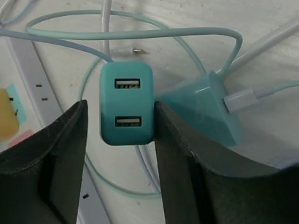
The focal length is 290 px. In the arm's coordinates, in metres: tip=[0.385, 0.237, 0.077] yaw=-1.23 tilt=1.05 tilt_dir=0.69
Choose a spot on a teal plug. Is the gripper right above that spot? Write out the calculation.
Teal plug: pixel (126, 100)
Spot straight below the gripper: (119, 108)
Offset right in the picture ≈ 0.011 m
Offset up in the picture ≈ 0.005 m
Picture right, in the arm's axes = (cos(yaw), sin(yaw)) = (cos(-1.23), sin(-1.23)) = (0.334, -0.942)
Picture up, in the arm's axes = (-sin(yaw), cos(yaw)) = (0.942, 0.334)
Move = offset right * picture right + offset up * picture up = 0.011 * (0.334, -0.942) + 0.005 * (0.942, 0.334) = (0.008, -0.009) m
Target = tip + move = (0.385, 0.237) + (0.008, -0.009) = (0.393, 0.228) m
Length of the move = sqrt(0.008^2 + (-0.009)^2) = 0.012 m
Lined up (within 0.02 m)? 0.012 < 0.02, so yes
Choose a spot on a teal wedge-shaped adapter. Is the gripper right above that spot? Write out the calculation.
Teal wedge-shaped adapter: pixel (203, 109)
Spot straight below the gripper: (119, 108)
Offset right in the picture ≈ 0.037 m
Offset up in the picture ≈ 0.000 m
Picture right, in the arm's axes = (cos(yaw), sin(yaw)) = (cos(-1.23), sin(-1.23)) = (0.334, -0.942)
Picture up, in the arm's axes = (-sin(yaw), cos(yaw)) = (0.942, 0.334)
Move = offset right * picture right + offset up * picture up = 0.037 * (0.334, -0.942) + 0.000 * (0.942, 0.334) = (0.012, -0.035) m
Target = tip + move = (0.385, 0.237) + (0.012, -0.035) = (0.397, 0.202) m
Length of the move = sqrt(0.012^2 + (-0.035)^2) = 0.037 m
Lined up (within 0.02 m)? 0.037 >= 0.02, so no
